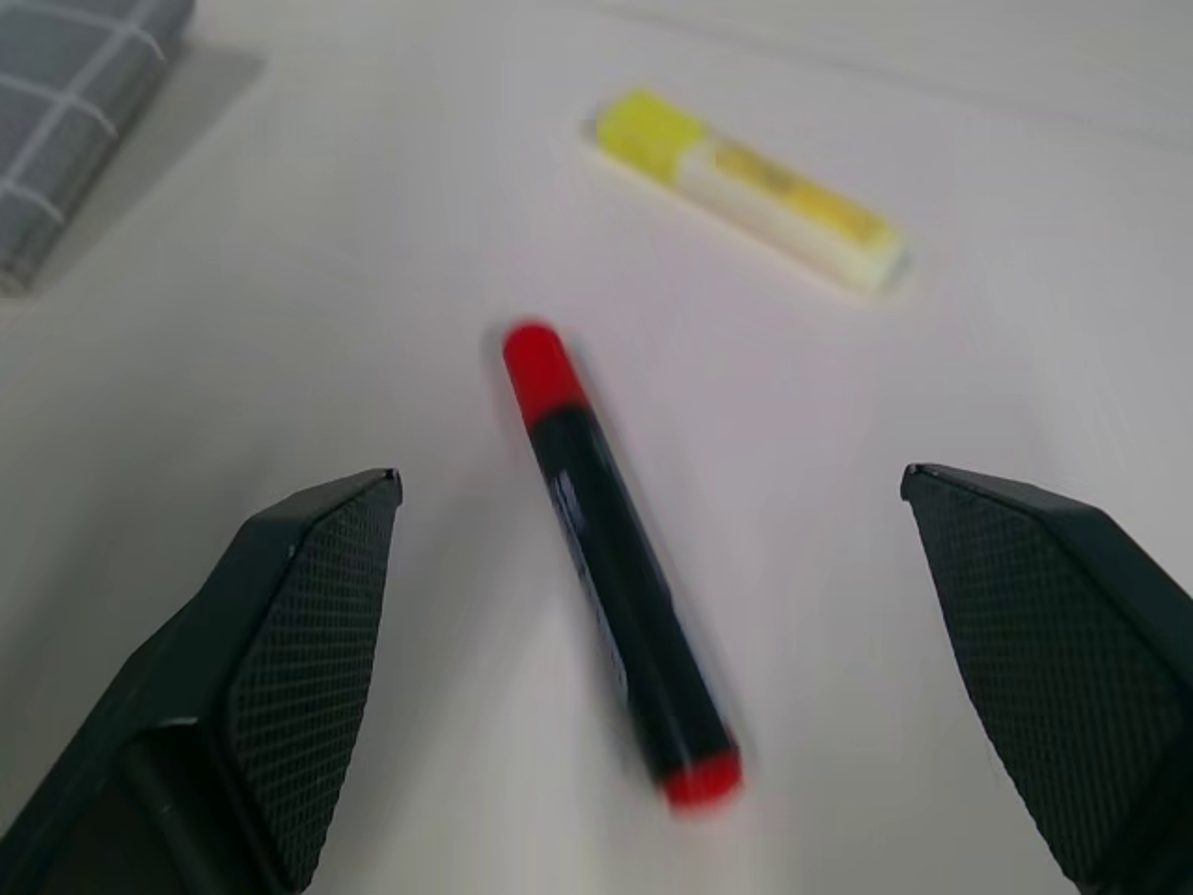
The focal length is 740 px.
Question: the red marker how wide
Use cm.
Answer: 1.8

Question: Guess the length of the red marker. Use cm.
Answer: 12.8

